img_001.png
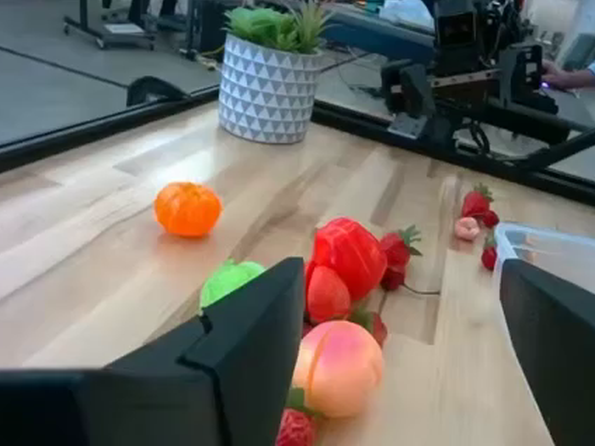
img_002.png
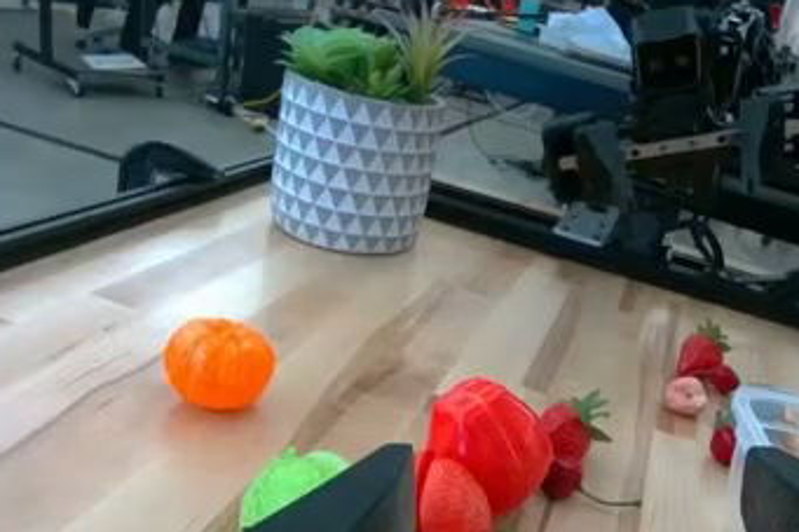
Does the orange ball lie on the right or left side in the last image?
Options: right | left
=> left
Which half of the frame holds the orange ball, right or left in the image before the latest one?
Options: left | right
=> left
